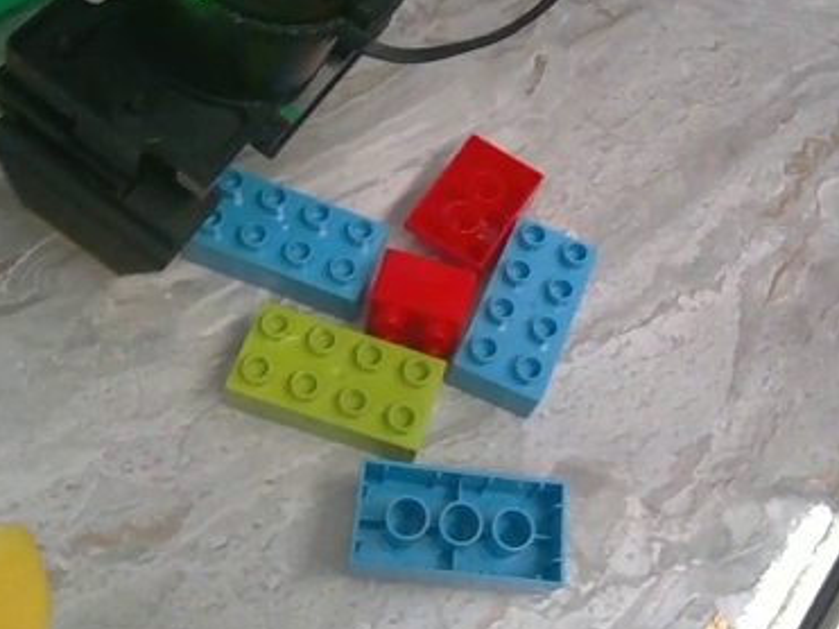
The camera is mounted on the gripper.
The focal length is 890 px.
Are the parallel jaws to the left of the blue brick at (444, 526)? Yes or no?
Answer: no
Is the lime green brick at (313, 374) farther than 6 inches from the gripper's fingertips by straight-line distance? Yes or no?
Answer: yes
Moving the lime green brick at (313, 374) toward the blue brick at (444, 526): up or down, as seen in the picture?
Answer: down
